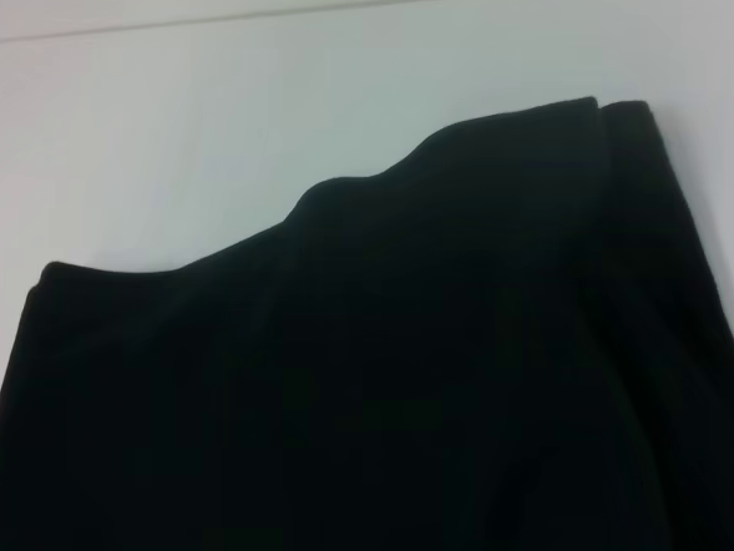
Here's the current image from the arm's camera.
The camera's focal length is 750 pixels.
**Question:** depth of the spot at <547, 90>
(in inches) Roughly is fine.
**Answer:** That's 12 in.

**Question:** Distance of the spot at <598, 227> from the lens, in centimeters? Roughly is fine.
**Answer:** It's roughly 25 cm from the lens.

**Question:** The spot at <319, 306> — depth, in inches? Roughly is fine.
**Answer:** About 11 in from the camera.

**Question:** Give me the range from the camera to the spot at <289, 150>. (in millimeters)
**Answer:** Around 346 mm.

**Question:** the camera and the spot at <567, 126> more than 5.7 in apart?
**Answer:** Yes.

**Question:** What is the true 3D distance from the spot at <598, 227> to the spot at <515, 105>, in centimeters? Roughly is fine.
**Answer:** ~8 cm

